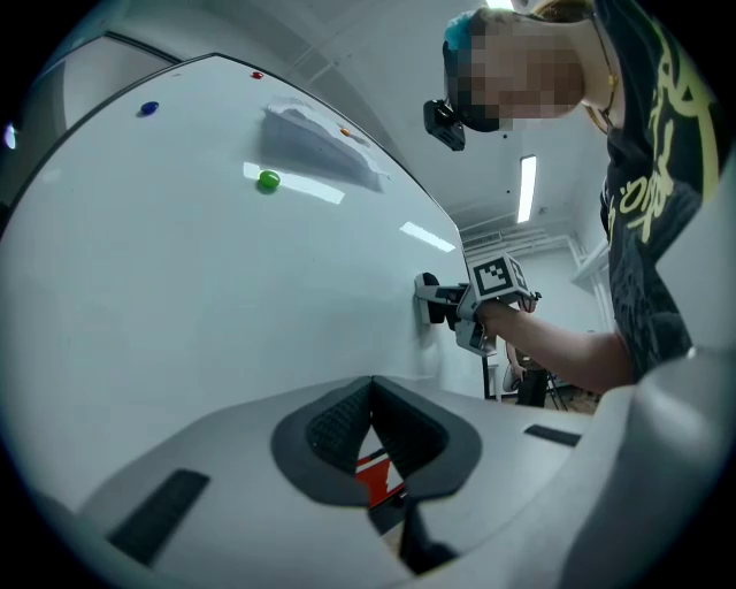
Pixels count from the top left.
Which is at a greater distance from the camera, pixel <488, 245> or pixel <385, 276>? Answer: Pixel <488, 245>.
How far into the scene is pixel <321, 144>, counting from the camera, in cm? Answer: 27.4 cm.
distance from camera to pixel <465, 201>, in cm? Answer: 273.1 cm.
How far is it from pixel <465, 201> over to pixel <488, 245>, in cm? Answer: 116.2 cm.
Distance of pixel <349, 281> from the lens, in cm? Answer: 24.5 cm.
